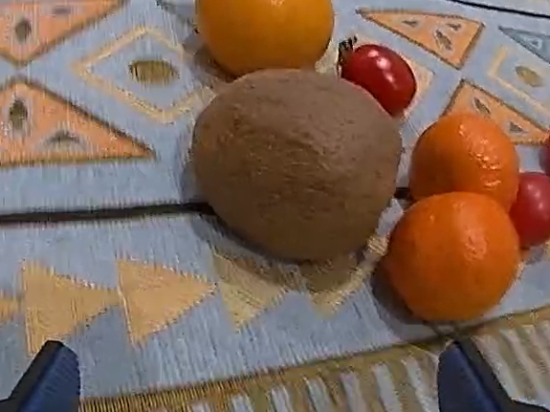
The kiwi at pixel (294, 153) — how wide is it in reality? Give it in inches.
2.3

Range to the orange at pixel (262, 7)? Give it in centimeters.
20.3

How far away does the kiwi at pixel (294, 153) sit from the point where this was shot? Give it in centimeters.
15.4

